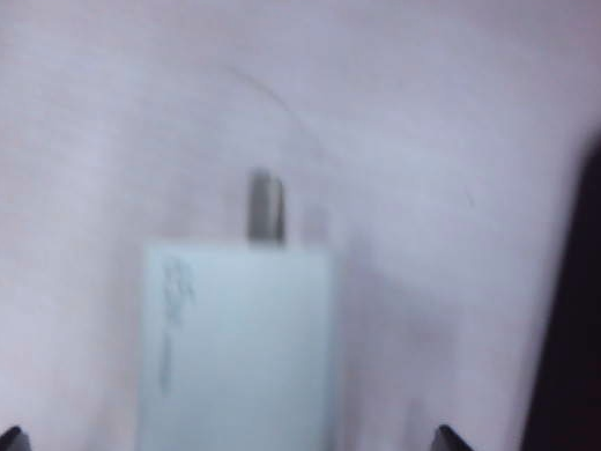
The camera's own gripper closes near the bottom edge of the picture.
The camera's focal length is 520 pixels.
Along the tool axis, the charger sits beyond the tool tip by 13 millimeters.
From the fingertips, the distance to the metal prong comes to 65 millimeters.
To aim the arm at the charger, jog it 1 millimeter right and 2 millimeters up.
